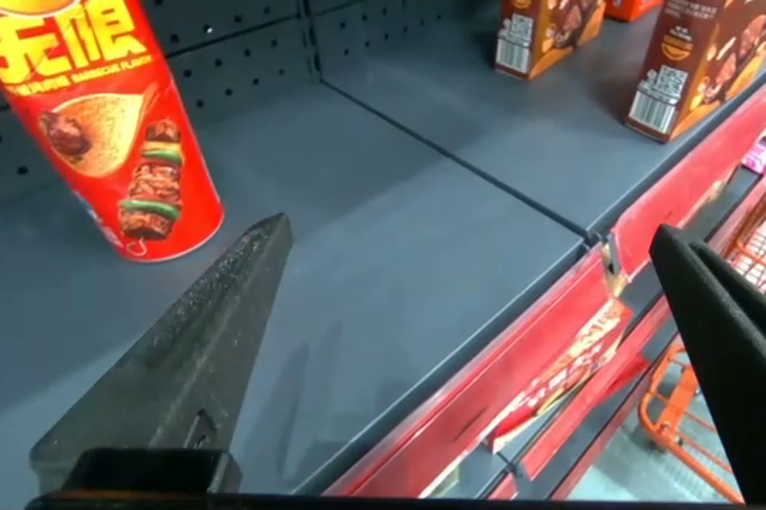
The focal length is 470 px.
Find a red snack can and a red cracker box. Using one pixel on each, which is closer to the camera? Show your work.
Red snack can: pixel (75, 65), depth ≈ 19.4 cm
Red cracker box: pixel (590, 353), depth ≈ 56.6 cm
Depths: 19.4 < 56.6
Closer: red snack can
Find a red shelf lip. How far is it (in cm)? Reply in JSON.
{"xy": [671, 200], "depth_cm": 33.7}
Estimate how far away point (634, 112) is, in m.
0.35
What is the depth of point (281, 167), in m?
0.31
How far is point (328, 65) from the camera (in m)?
0.41
